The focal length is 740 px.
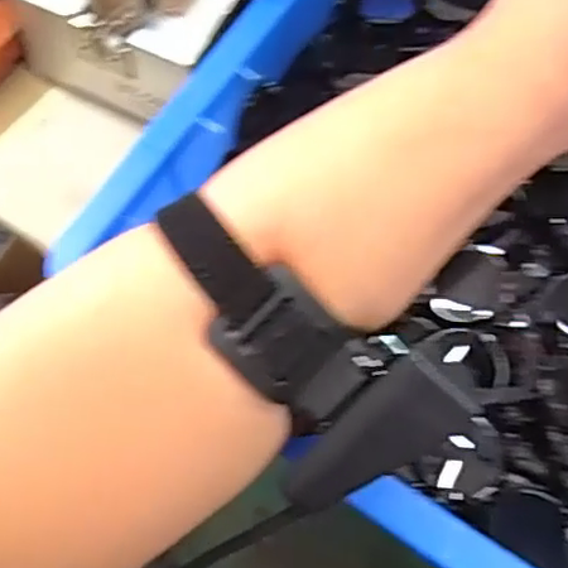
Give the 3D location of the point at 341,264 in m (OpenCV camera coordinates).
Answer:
(0.017, -0.007, 0.235)

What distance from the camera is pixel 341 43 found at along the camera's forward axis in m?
0.438

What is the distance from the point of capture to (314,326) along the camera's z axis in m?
0.240

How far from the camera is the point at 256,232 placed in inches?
9.35

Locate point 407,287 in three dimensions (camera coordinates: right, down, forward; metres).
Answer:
(0.039, 0.000, 0.254)

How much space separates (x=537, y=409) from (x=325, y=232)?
17.8 cm

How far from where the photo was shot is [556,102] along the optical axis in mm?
235

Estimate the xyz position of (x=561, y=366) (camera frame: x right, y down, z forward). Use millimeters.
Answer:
(123, 35, 361)

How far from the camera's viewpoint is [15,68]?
44.5 centimetres

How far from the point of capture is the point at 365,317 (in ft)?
0.815

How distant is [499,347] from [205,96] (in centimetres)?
18.2

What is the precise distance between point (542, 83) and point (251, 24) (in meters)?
0.186

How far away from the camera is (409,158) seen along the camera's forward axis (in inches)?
9.13

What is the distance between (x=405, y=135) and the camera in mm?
231

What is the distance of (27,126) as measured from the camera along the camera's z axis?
446 millimetres

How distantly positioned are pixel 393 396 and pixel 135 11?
242 millimetres

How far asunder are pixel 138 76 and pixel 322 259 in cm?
22.1
